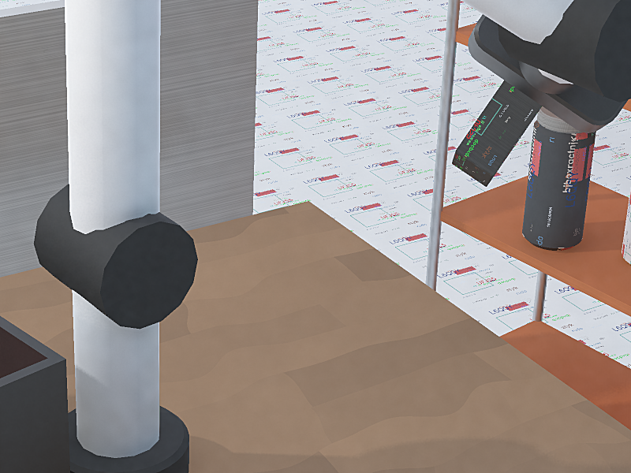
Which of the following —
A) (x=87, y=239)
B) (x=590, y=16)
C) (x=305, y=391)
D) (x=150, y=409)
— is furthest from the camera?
(x=305, y=391)

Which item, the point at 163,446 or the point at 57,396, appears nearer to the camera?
the point at 57,396

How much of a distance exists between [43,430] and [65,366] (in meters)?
0.045

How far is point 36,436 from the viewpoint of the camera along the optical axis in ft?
3.472

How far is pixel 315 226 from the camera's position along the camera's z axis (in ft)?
5.298

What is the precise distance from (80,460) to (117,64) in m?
0.309

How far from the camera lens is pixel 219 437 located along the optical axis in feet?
4.201

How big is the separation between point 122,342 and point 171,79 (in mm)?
572

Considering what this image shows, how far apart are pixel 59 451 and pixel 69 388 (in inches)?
10.19

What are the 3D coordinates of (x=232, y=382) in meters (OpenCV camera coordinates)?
(-0.069, 0.122, 1.352)

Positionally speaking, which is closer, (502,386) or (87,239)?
(87,239)

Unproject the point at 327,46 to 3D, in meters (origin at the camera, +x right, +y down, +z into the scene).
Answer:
(0.031, -0.484, 4.123)

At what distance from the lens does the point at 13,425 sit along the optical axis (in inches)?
40.93

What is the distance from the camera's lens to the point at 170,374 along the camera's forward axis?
4.459 ft

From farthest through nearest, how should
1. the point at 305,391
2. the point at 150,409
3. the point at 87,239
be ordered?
the point at 305,391 → the point at 150,409 → the point at 87,239

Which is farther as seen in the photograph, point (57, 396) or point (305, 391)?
point (305, 391)

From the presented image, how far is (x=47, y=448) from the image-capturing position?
1.070m

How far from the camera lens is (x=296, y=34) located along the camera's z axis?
4.191m

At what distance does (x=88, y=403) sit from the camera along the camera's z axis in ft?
3.859

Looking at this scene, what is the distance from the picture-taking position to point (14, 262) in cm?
165.3

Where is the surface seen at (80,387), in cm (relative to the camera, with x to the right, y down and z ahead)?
(-17.0, 11.0, 117.7)

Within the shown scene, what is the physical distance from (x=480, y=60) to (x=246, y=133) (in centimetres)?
51.8

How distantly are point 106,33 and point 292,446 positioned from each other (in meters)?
0.393
